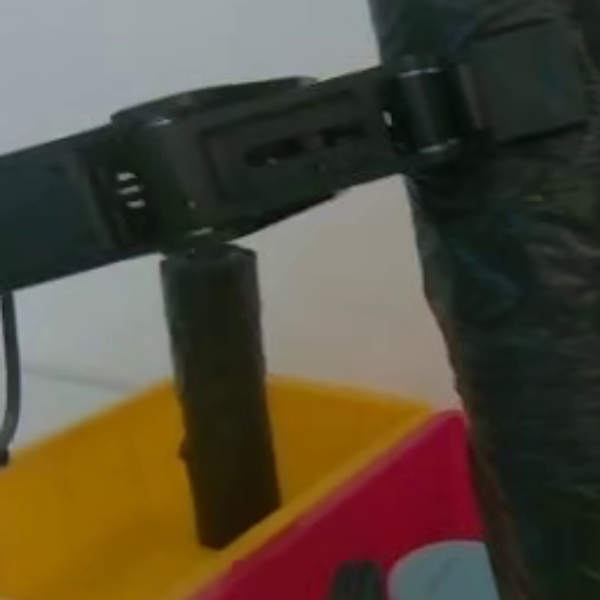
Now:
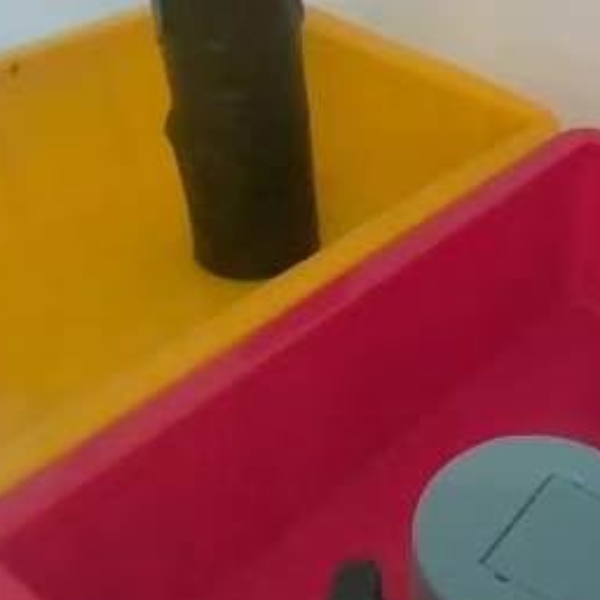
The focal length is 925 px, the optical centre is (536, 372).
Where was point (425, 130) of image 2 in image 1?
[343, 431]
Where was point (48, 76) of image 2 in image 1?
[92, 435]
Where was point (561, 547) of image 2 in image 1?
[471, 578]
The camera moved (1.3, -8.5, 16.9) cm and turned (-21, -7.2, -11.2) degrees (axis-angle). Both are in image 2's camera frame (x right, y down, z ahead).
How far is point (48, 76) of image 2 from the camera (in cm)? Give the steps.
In image 1: (92, 435)
Lens distortion: too large to triangulate
Estimated depth ≈ 33.0 cm
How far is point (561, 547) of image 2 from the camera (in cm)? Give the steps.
In image 1: (471, 578)
Lens distortion: small
With the camera's turn undone = (471, 578) rotated by (21, 7.2, 11.2) degrees = (583, 231)
Parallax in y = 231 - 547 = -316 px
Pixels from centre = 231 - 372 = -141 px
Depth = (focal length × move down - pixels from centre × move ahead) / parallax = (925 × (-8.5) - (-141) × 16.9) / (-316) = (-7862.5 - (-2382.9)) / (-316) = -5479.6 / (-316) = 17.3 cm
